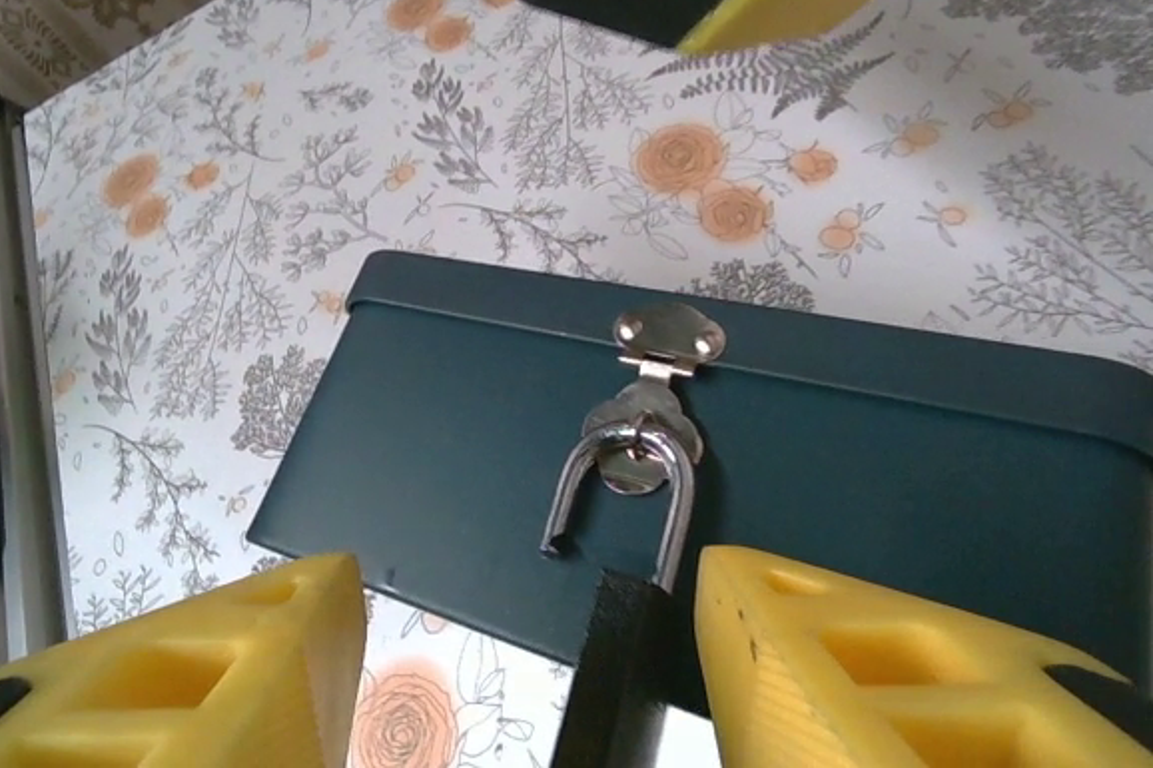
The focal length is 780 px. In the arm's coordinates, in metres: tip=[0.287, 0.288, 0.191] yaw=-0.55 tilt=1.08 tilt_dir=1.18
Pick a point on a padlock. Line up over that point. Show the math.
Padlock: pixel (615, 717)
Where the gripper would land: (566, 619)
Error right in the picture ≈ 0.006 m
Error up in the picture ≈ -0.013 m
Picture right, in the arm's axes = (cos(yaw), sin(yaw)) = (cos(-0.55), sin(-0.55)) = (0.853, -0.523)
Picture up, in the arm's axes = (-sin(yaw), cos(yaw)) = (0.523, 0.853)
Move = error right * picture right + error up * picture up = 0.006 * (0.853, -0.523) + (-0.013) * (0.523, 0.853) = (-0.002, -0.014) m
Target = tip + move = (0.287, 0.288) + (-0.002, -0.014) = (0.285, 0.274) m
Length of the move = sqrt((-0.002)^2 + (-0.014)^2) = 0.014 m
Lined up before the move (within 0.02 m)? 0.014 < 0.02, so yes
